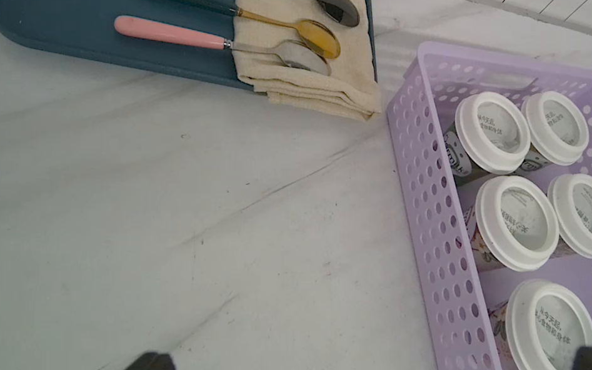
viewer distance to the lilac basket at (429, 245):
0.339 m
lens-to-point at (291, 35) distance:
0.389 m
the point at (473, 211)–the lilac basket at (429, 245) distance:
0.044 m
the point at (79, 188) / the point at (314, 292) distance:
0.177 m
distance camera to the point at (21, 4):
0.337 m
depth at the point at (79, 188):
0.309 m
